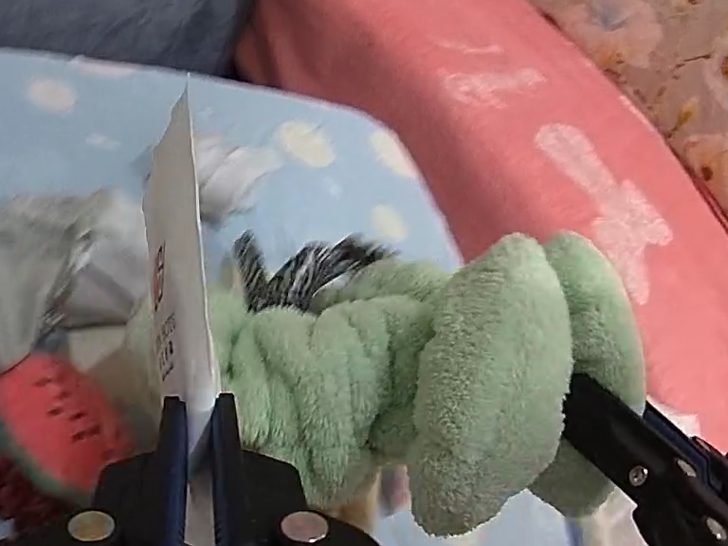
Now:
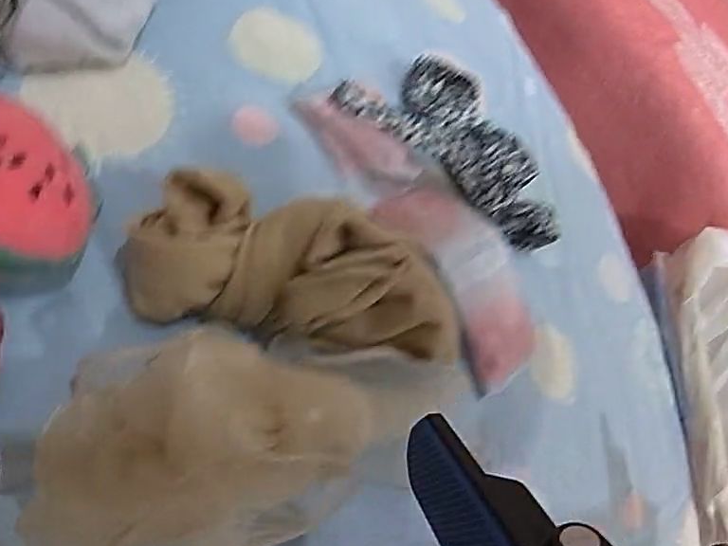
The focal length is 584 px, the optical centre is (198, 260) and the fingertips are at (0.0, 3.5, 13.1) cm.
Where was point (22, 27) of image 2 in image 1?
[72, 301]
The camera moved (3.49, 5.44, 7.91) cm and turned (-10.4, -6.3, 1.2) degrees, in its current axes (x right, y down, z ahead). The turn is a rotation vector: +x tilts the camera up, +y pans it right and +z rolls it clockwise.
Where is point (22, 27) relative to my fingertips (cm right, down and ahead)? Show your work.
In image 1: (72, 301)
Lens distortion: too large to triangulate
Depth by eye ≈ 19.2 cm
Right of the camera ≈ -6.4 cm
Down from the camera ≈ -8.4 cm
From the fingertips = (right, down, depth) − fingertips = (-6.4, -8.4, 19.2) − (0.0, 3.5, 13.1) = (-6.4, -11.9, 6.1) cm
Is that point where the fingertips would close? no
